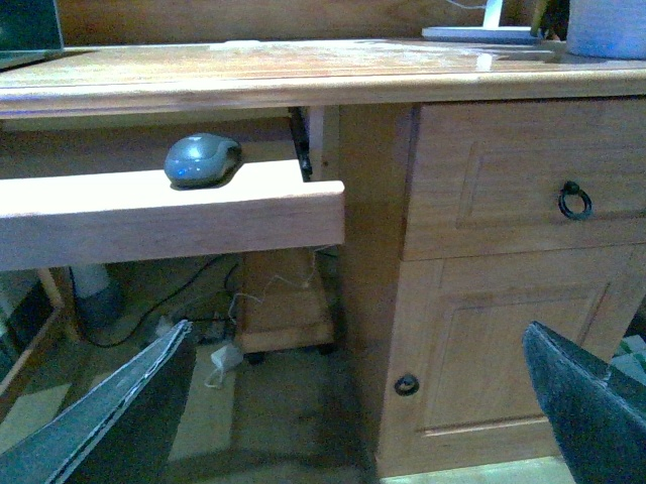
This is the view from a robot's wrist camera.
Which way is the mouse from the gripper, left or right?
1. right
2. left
2
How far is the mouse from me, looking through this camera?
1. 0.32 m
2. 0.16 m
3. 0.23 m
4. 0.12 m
1
